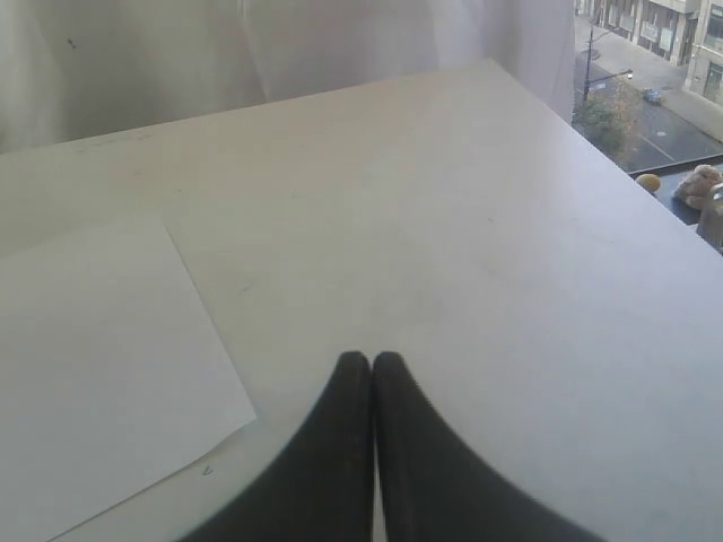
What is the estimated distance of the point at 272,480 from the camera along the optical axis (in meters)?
0.07

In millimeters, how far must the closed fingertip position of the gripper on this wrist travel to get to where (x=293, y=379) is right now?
210

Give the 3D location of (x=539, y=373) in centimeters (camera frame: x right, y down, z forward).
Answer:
(9.6, 6.7, 29.9)

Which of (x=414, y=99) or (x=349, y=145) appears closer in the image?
(x=349, y=145)

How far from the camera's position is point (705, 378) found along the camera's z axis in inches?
11.09

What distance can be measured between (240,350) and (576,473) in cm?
20.1

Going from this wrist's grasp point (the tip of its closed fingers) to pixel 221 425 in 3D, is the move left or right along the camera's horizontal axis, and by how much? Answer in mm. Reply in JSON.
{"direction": "left", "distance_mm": 76}

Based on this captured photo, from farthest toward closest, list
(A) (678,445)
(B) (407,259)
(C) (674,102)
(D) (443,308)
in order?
(C) (674,102) > (B) (407,259) > (D) (443,308) > (A) (678,445)

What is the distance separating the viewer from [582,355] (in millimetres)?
305

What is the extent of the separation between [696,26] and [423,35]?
2.40 m

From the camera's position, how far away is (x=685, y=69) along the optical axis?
2.56 metres

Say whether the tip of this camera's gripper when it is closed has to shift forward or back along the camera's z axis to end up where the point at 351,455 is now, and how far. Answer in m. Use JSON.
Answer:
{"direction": "back", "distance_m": 0.041}

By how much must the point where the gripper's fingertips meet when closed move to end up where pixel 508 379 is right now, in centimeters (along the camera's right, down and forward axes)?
(7.8, 3.7, 17.8)

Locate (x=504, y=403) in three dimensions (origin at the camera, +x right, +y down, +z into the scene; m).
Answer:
(0.074, 0.080, 0.287)

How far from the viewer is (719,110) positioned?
2.21m

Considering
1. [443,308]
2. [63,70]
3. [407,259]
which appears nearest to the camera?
[443,308]

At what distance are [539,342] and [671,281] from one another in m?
0.10

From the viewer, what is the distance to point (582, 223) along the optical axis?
403mm

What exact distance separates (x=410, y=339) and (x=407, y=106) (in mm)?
366

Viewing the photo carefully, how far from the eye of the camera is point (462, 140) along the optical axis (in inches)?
21.29

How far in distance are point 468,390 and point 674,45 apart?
2925mm

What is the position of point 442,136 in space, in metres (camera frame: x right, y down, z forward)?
(0.082, -0.111, 0.554)

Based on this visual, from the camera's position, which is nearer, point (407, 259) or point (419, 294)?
point (419, 294)

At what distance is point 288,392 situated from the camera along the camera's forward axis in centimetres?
31.4

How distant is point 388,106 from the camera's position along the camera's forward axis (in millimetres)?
638

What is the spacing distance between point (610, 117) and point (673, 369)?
226.4 cm

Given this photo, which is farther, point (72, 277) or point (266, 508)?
point (72, 277)
